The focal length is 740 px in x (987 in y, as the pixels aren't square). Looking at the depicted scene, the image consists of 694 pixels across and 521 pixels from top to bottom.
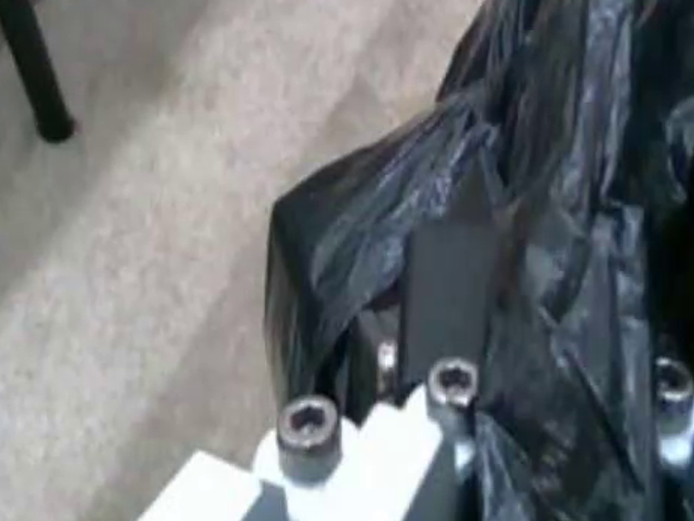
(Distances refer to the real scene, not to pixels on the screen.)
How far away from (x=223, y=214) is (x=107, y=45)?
0.195m

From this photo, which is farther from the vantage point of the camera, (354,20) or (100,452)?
(354,20)

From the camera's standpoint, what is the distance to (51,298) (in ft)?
1.894

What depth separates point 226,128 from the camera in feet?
2.141

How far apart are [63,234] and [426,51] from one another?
0.334 meters

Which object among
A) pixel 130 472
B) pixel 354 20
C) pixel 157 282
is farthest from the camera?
pixel 354 20

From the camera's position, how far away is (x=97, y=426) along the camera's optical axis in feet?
1.735

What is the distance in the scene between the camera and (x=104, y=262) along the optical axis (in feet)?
1.942

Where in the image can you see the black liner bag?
(610,122)

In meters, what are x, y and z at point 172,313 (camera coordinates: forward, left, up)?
(0.568, 0.126, -0.029)

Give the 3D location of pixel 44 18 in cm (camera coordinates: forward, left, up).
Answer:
(72.4, 28.0, 17.1)

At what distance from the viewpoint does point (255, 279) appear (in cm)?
57.9

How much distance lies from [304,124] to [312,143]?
2.0 cm

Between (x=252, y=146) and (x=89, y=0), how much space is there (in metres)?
0.221

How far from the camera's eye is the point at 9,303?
0.577 metres

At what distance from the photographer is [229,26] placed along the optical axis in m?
0.716

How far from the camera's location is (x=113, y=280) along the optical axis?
1.916 ft
